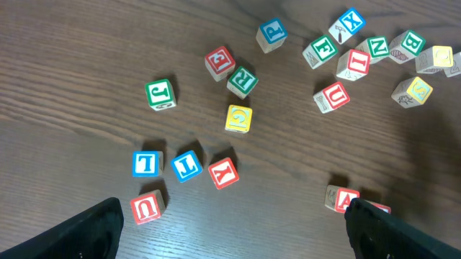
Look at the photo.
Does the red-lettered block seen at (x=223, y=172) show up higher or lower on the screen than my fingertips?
The red-lettered block seen at (x=223, y=172) is higher in the 2D image.
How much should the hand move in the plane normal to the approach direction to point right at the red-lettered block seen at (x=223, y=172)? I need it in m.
The sideways and vertical offset from the gripper's axis to the red-lettered block seen at (x=223, y=172) is 0.010 m left and 0.101 m down.
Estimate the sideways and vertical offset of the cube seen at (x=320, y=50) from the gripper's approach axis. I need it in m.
The alignment correction needed for the cube seen at (x=320, y=50) in the end effector's frame is 0.118 m right and 0.030 m up.
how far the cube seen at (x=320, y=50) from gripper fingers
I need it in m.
Close to 0.283 m.
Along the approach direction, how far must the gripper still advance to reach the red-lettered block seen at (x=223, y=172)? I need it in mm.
163 mm ahead.
